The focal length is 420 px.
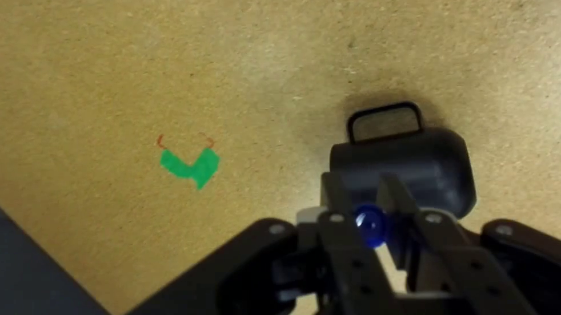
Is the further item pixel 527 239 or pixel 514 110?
pixel 514 110

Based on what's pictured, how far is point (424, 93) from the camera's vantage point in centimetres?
36.4

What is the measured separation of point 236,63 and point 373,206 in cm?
28.4

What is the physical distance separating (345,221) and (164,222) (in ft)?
1.52

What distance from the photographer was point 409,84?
36.5cm

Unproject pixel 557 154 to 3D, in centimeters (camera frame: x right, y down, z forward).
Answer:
(23.7, -0.2, 35.4)

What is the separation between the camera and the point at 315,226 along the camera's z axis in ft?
0.43

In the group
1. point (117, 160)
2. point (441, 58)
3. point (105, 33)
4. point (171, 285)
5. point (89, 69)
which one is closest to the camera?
point (171, 285)

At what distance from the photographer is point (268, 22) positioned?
0.38 meters

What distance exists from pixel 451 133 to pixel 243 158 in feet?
0.73

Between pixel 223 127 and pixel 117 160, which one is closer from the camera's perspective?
pixel 223 127

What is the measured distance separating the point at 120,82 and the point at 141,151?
0.283 ft

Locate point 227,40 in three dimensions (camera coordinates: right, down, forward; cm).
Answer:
(-5.0, -11.2, 40.0)

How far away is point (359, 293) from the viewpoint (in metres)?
0.09

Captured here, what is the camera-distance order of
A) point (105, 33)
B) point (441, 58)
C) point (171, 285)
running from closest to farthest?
point (171, 285) < point (441, 58) < point (105, 33)

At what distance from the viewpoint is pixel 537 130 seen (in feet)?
1.15

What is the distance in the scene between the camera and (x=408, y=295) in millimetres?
96

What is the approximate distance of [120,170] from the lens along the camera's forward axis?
532mm

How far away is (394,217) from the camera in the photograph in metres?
0.14

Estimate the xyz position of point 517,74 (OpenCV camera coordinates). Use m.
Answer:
(0.192, -0.067, 0.334)

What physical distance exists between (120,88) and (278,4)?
210 millimetres

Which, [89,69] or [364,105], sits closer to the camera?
[364,105]
